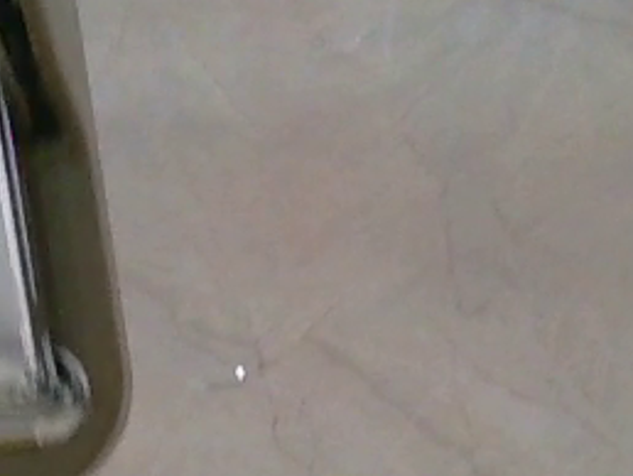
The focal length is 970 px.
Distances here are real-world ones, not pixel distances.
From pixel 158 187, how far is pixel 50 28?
10.30 inches

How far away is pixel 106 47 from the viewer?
1.375ft

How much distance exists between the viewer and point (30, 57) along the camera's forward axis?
3.86 inches

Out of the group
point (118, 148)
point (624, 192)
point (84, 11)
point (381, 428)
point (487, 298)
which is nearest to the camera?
point (381, 428)

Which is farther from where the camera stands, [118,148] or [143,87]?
[143,87]

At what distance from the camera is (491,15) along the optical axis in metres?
0.423

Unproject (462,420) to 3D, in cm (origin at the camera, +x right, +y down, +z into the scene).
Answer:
(4.4, 5.5, 28.8)

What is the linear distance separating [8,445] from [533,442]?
21.4 centimetres

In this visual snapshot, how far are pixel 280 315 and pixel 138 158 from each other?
0.312 feet

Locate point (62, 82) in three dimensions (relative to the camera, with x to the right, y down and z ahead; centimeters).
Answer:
(-2.6, -1.6, 10.1)

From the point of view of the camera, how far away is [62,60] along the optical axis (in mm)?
102

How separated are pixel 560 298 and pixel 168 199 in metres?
0.143

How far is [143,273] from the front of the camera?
33.2cm

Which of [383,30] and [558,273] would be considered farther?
[383,30]

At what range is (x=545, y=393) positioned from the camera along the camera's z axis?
293 millimetres

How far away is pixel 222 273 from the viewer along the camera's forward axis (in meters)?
0.330

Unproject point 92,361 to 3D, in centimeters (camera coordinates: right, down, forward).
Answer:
(-2.3, 1.3, 9.7)

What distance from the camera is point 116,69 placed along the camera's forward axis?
0.408 meters

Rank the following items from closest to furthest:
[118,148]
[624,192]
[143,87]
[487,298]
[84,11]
[487,298]
[624,192]
[118,148]
[143,87]
[84,11]

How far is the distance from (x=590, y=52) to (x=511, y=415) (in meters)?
0.179

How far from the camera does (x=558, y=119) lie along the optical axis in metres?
0.378

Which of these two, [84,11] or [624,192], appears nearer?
[624,192]
